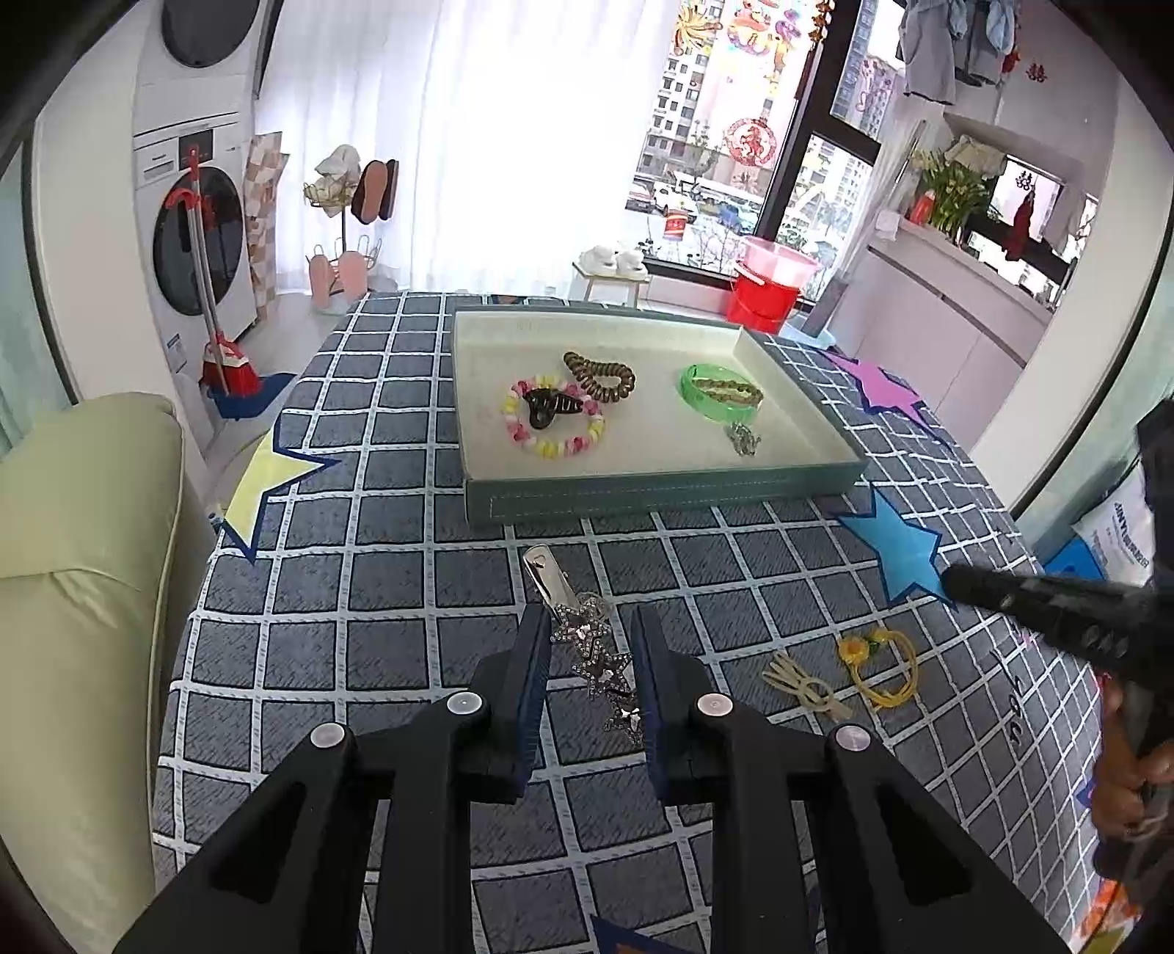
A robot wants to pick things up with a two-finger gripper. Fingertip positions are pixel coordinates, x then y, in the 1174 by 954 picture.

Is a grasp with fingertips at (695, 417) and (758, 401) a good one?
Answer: Yes

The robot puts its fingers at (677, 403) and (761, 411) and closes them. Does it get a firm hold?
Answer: Yes

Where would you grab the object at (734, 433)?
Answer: [[688, 418], [763, 405]]

